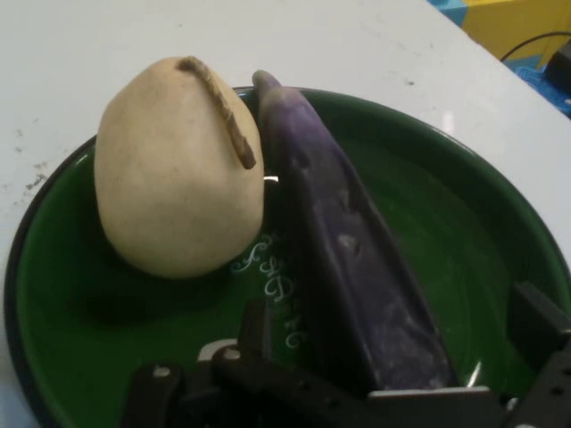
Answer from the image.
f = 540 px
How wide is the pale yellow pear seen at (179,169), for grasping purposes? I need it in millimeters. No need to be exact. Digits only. 62
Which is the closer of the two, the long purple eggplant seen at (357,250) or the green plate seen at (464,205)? long purple eggplant
